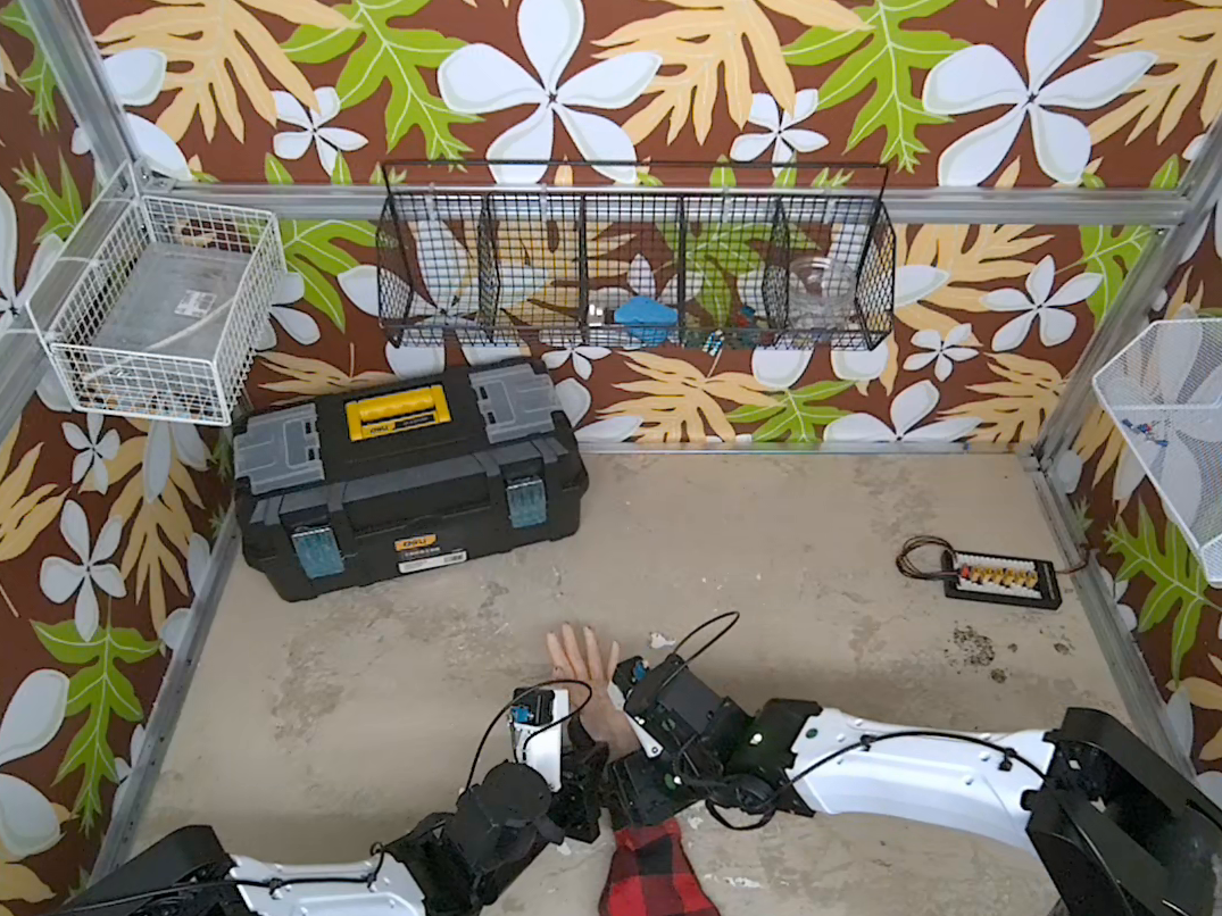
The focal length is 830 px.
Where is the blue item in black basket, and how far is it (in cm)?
(649, 322), 95.8 cm
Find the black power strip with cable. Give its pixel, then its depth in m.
(1003, 580), 1.070 m
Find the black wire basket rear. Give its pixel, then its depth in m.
(548, 256), 0.995 m
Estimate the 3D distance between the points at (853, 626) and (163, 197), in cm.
94.5
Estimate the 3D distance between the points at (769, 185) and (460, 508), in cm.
51.5
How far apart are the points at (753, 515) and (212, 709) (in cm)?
73.2
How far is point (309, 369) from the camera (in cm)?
116.0
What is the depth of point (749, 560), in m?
1.114
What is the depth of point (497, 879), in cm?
68.7
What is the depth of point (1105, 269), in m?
1.041
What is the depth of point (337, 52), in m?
0.837
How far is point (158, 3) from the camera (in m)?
0.811
